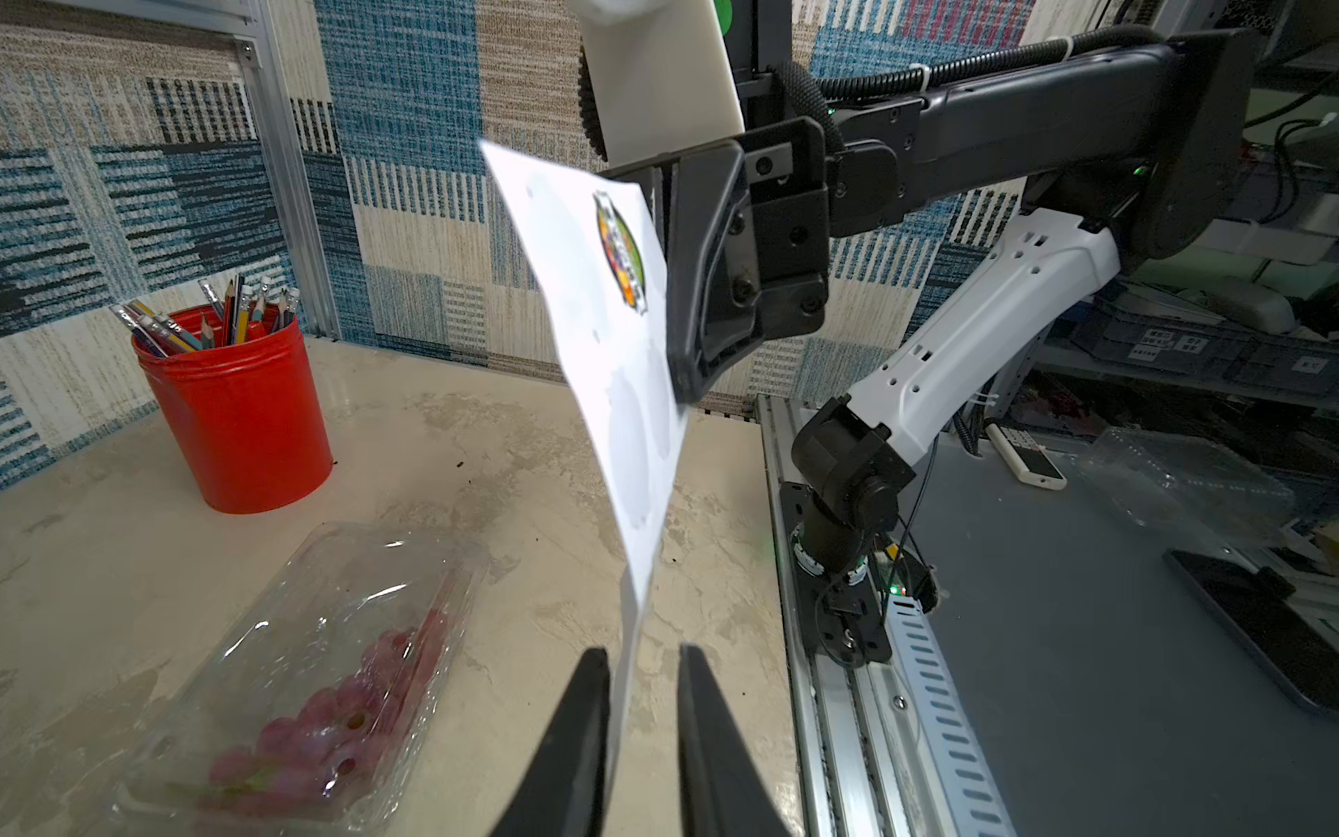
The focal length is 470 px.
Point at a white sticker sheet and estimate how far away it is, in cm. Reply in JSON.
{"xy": [579, 216], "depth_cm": 7.7}
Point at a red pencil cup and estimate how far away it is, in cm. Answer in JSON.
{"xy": [234, 396], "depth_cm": 38.2}
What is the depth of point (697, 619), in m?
0.394
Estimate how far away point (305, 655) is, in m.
0.333
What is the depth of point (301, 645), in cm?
33.9
